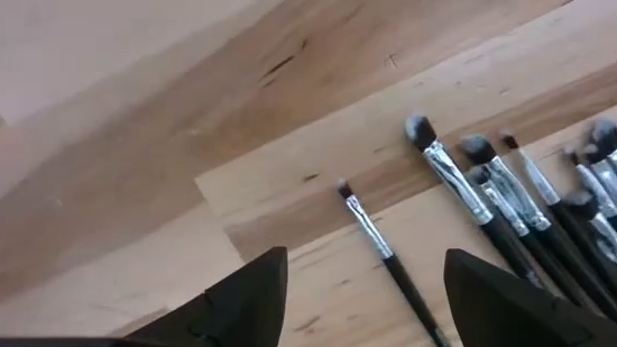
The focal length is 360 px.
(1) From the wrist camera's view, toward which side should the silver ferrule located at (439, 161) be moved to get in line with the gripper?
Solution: Left.
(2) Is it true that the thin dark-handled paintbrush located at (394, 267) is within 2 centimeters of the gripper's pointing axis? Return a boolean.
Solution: False
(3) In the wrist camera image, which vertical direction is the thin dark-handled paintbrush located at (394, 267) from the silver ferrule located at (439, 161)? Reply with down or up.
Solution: Down.
